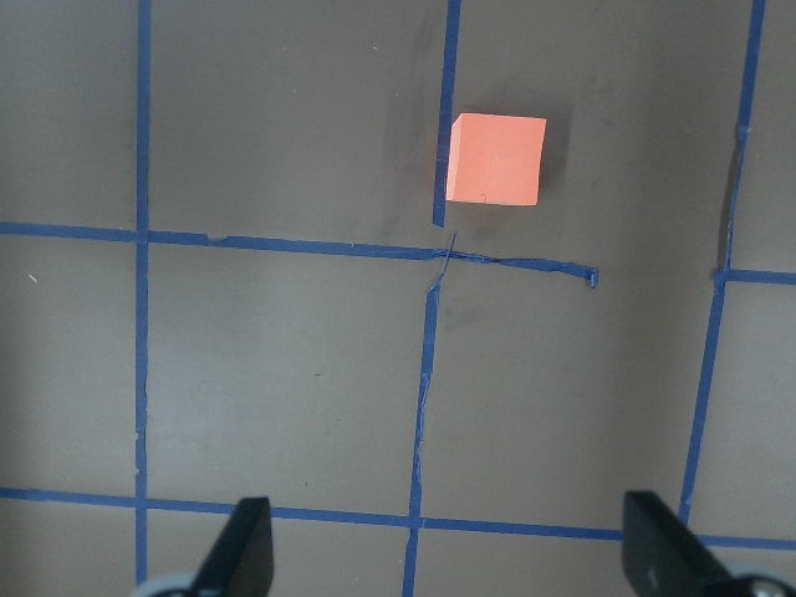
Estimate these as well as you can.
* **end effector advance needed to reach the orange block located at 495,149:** 10.5 in
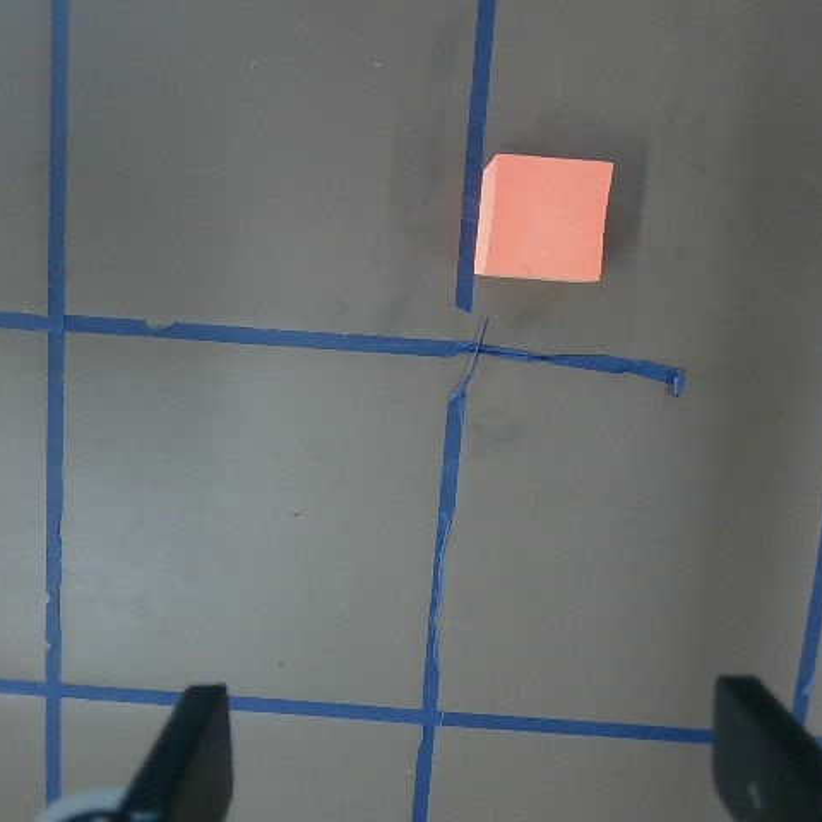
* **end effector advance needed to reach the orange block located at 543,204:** 10.4 in
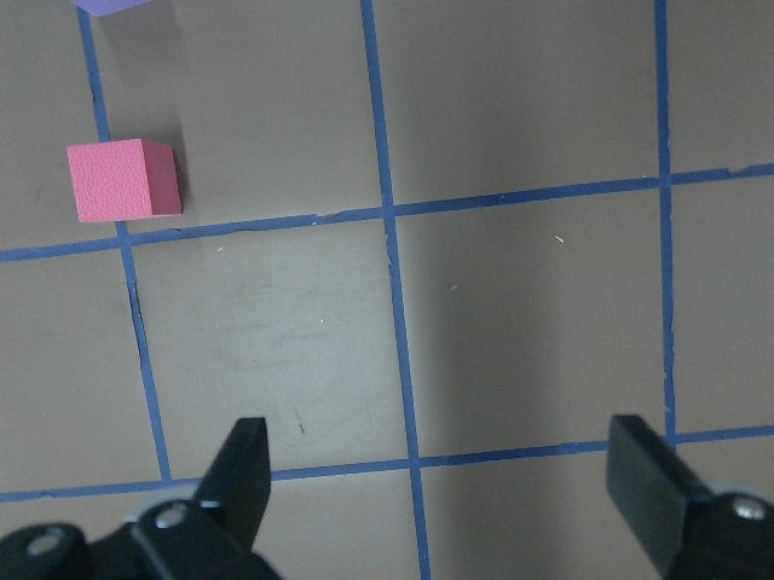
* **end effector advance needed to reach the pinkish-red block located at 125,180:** 11.8 in
